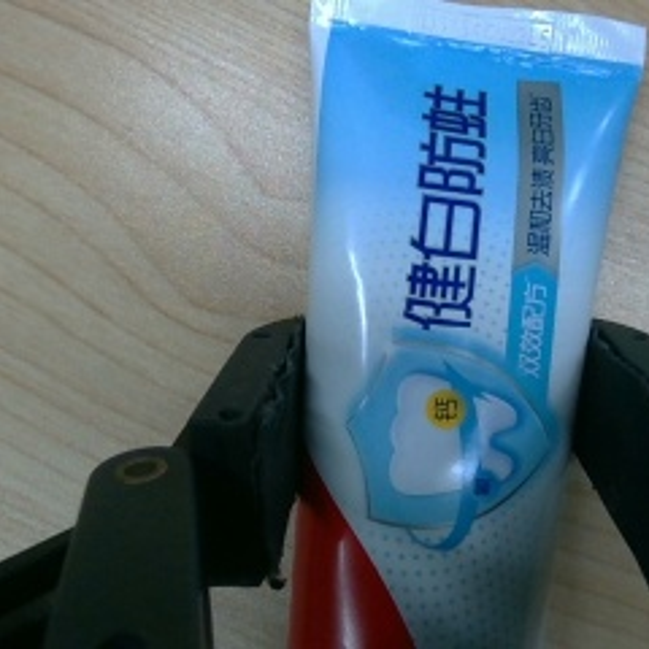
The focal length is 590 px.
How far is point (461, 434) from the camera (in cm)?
7.8
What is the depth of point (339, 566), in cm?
7.4
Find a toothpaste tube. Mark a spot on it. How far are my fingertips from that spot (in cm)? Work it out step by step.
Where the fingertips would meet: at (440, 358), depth: about 11.2 cm
Toothpaste tube: at (477, 95), depth: about 9.7 cm
Ahead = object depth - fingertip depth = 9.7 - 11.2 = -1.5 cm
Right of the fingertips: about 0.5 cm
Down from the fingertips: about -4.4 cm
Straight-line distance = sqrt(ahead^2 + right^2 + down^2) = sqrt((-1.5)^2 + 0.5^2 + (-4.4)^2) = 4.7 cm
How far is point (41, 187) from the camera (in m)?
0.11
